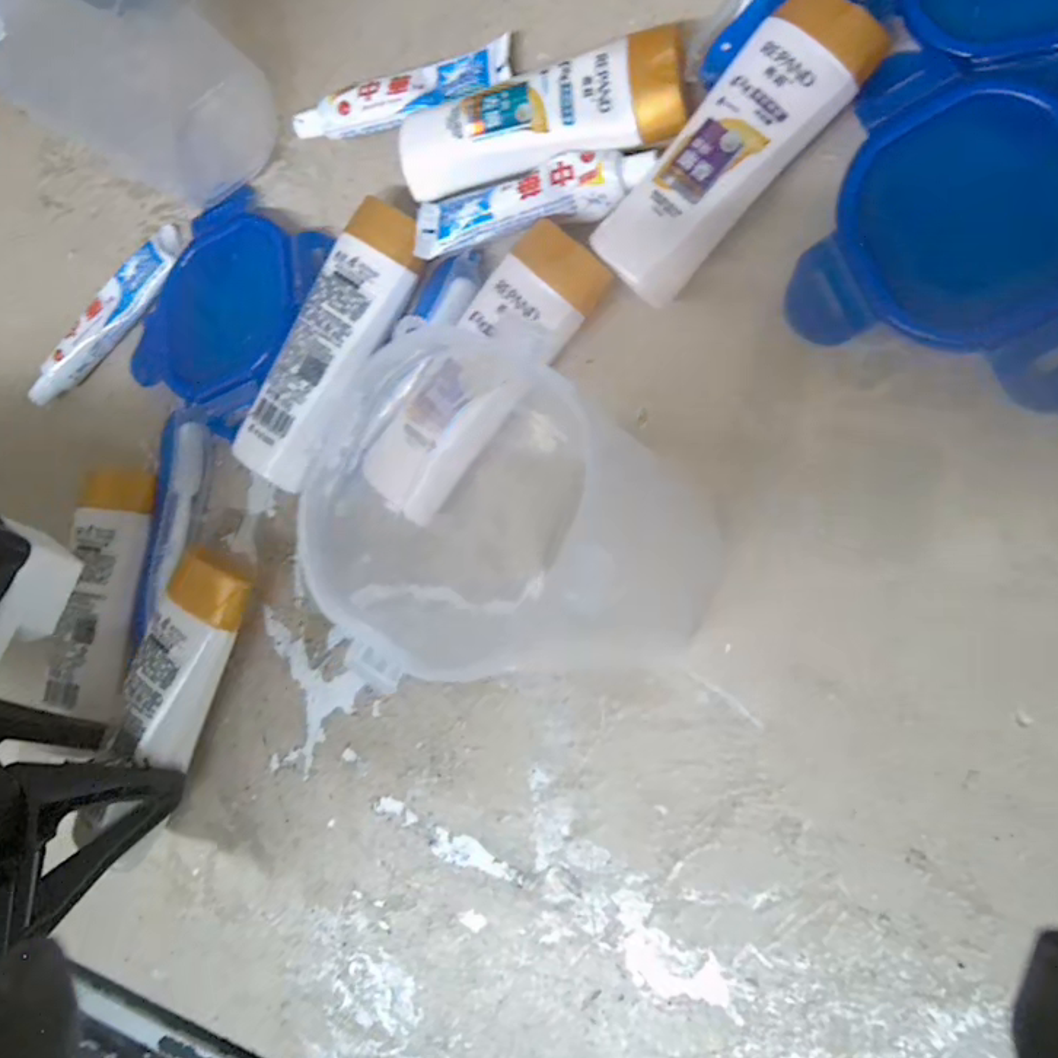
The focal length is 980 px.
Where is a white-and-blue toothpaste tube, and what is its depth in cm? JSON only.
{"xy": [354, 112], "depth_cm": 43.8}
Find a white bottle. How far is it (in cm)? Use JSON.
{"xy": [363, 281], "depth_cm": 40.7}
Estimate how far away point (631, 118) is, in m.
0.372
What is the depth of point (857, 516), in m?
0.330
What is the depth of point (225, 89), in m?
0.444
